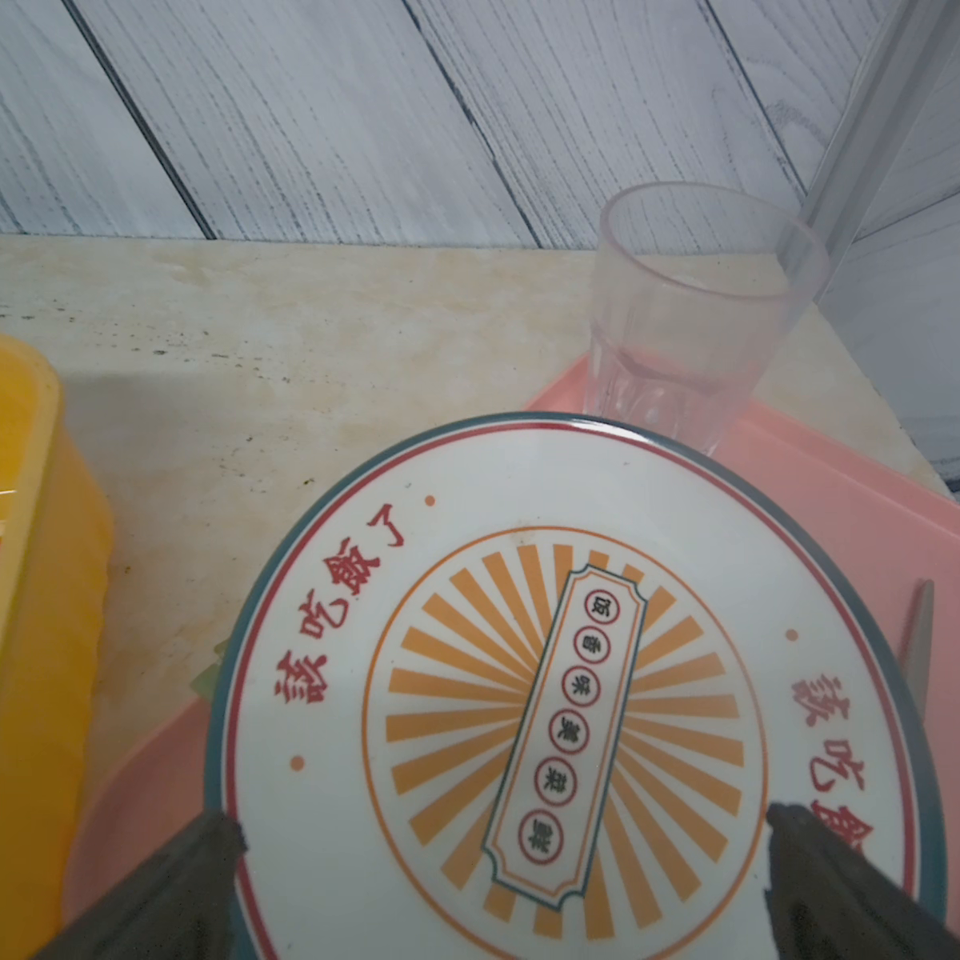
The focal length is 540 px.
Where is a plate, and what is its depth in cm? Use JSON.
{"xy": [552, 654], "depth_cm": 17.7}
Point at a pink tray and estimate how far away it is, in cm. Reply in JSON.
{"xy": [898, 534], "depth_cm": 24.0}
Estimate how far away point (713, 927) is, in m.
0.14
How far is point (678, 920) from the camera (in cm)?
13.9
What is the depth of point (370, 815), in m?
0.14
